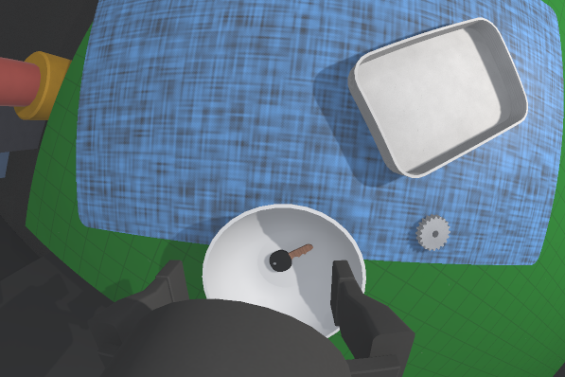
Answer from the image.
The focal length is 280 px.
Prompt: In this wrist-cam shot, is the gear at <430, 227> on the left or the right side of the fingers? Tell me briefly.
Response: Measured against the claw, the gear at <430, 227> lies right.

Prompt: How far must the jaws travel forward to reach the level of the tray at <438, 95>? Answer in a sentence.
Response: Along the tool axis, the tray at <438, 95> sits beyond the tool tip by 14.6 cm.

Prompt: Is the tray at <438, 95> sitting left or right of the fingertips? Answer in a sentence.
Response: To bring the tool in line with the tray at <438, 95>, nudge it right.

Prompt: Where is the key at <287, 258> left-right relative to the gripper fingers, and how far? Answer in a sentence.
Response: Measured left/right from the fingertips, the key at <287, 258> sits 1.2 cm to the right.

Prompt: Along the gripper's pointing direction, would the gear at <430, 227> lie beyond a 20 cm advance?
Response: No

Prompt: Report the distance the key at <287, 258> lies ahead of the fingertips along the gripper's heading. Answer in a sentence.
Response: Measured along the approach axis, the fingertips are short of the key at <287, 258> by 13.5 cm.

